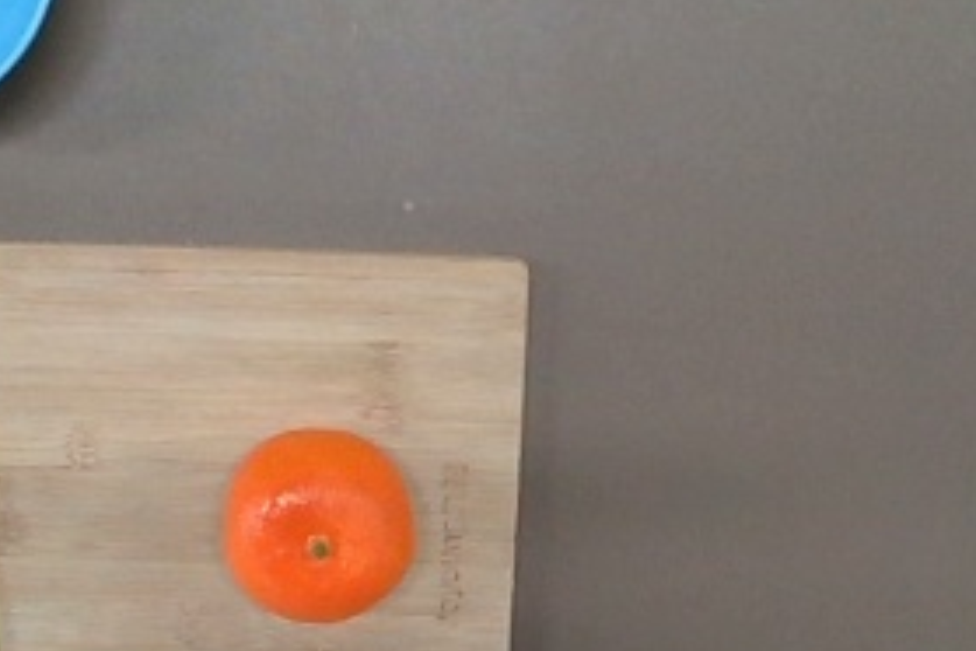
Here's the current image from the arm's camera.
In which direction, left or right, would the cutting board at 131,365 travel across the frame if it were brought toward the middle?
right
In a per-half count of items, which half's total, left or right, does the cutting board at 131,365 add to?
left
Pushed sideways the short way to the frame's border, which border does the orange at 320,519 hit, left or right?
left
